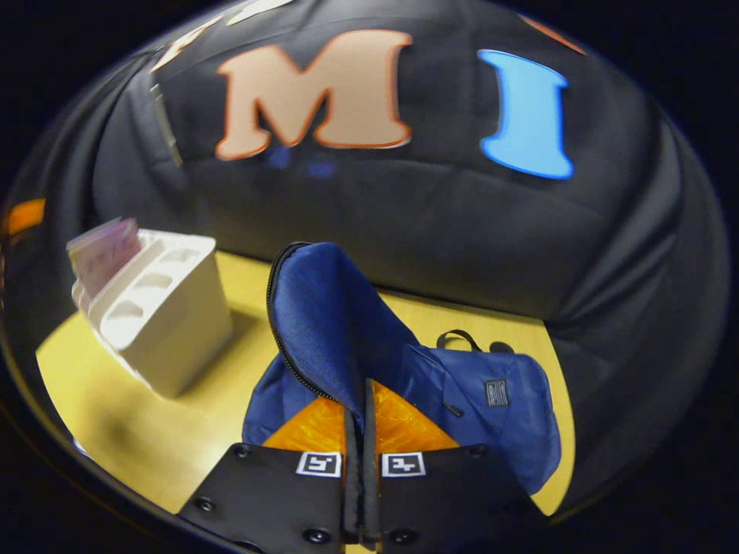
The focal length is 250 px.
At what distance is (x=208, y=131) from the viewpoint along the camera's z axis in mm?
389

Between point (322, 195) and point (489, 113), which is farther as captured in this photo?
point (322, 195)

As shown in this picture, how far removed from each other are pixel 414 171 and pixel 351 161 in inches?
4.13

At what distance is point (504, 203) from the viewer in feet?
1.14

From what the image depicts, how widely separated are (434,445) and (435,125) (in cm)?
40.8

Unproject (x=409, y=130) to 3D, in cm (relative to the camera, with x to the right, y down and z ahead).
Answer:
(6.3, -25.3, 30.9)

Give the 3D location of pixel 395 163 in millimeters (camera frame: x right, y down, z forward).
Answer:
(42, -204, 351)

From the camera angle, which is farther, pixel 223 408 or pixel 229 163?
pixel 229 163

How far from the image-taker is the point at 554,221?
33.8cm

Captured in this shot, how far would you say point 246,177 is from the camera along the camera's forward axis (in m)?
0.43

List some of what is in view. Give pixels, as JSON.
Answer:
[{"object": "table", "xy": [125, 438]}, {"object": "schoolbag", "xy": [473, 400]}]

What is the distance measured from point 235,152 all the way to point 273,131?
121mm

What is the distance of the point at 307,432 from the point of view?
0.08 m

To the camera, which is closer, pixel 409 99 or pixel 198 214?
pixel 409 99

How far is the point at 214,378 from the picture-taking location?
33.4 centimetres

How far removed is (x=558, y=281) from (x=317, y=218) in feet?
1.71

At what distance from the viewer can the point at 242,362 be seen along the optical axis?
37.7 cm

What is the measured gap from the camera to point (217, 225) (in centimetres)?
54.5
